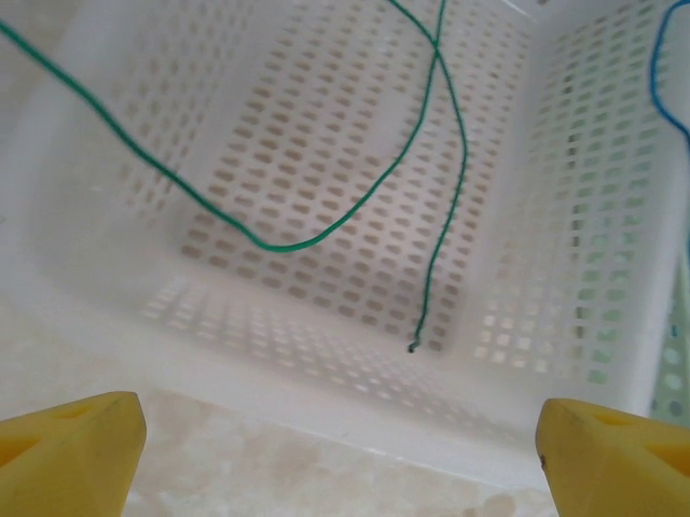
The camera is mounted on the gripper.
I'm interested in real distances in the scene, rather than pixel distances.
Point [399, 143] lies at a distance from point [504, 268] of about 10.6 centimeters.
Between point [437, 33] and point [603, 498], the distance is 30.0 centimeters.
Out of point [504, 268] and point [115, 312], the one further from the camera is point [504, 268].
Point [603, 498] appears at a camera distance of 7.3 centimeters.
